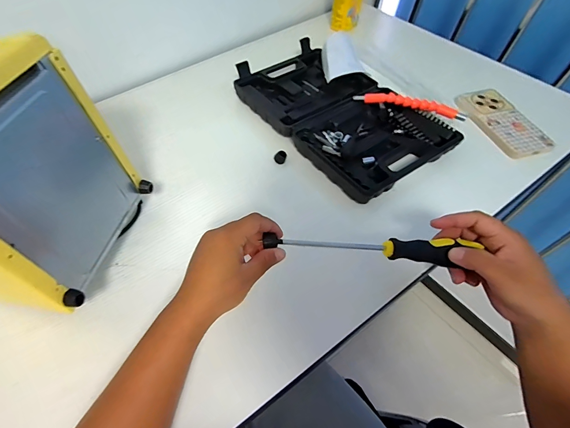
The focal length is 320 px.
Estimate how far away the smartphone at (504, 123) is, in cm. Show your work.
Edges: (468, 93), (537, 154)
Actual span across the view ≈ 15.1 cm
Apparent span = √((537 - 468)² + (154 - 93)²) = 92 px
Depth = focal length × actual span / apparent span = 320 × 15.1 / 92 = 52.5 cm
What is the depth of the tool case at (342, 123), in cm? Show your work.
Edges: (244, 61), (412, 172)
Actual span across the view ≈ 33.9 cm
Apparent span = √((412 - 244)² + (172 - 61)²) = 201 px
Depth = focal length × actual span / apparent span = 320 × 33.9 / 201 = 54.0 cm
